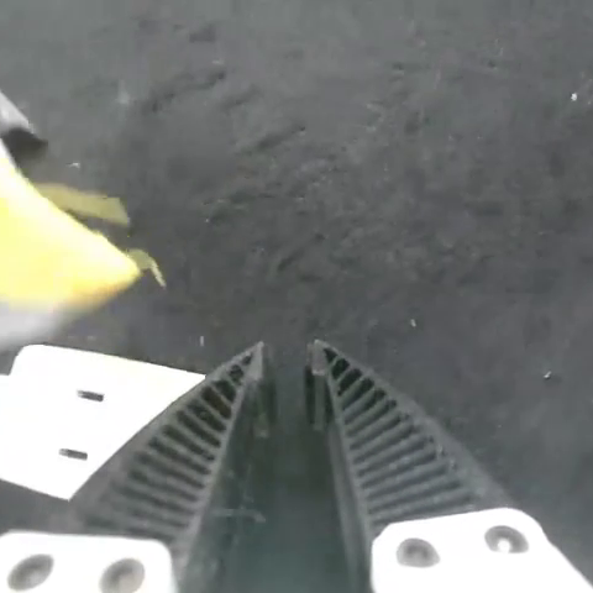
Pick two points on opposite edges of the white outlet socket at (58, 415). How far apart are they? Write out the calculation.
True size: about 3.3 cm
Endpoints: (43, 492), (72, 350)
Apparent size = sqrt((72 - 43)^2 + (492 - 350)^2) = 145 px
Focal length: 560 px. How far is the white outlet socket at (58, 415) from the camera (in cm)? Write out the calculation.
Depth = focal length * true size / apparent size = 560 * 3.3 / 145 = 12.7 cm
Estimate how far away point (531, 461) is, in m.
0.136
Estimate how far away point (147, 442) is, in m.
0.095
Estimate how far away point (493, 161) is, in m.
0.152
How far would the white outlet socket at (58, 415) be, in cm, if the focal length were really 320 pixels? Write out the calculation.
Depth = focal length * true size / apparent size = 320 * 3.3 / 145 = 7.3 cm
